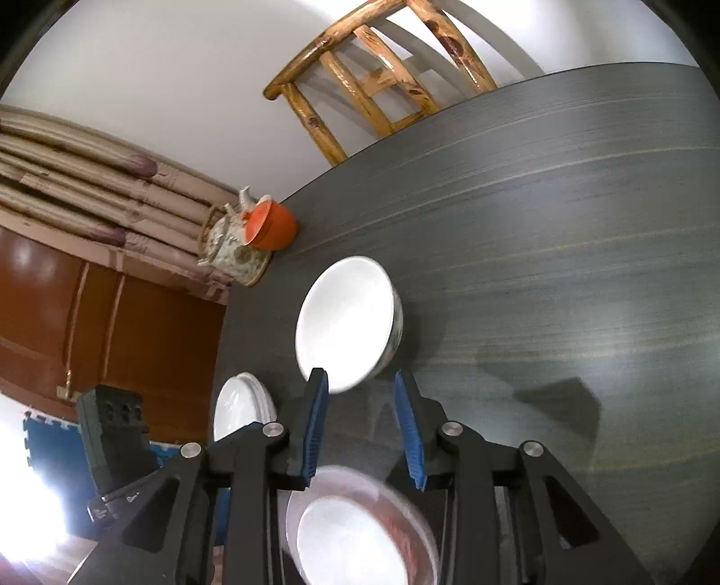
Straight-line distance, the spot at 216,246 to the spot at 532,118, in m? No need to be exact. Close to 0.50 m.
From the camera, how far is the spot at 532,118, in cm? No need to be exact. Somewhere near 19 cm.
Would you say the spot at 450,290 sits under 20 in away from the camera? yes
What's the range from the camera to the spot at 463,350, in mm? Close to 196 mm.
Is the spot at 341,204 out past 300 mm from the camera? yes
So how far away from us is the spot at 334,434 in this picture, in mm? The camera is 260 mm from the spot at 334,434.
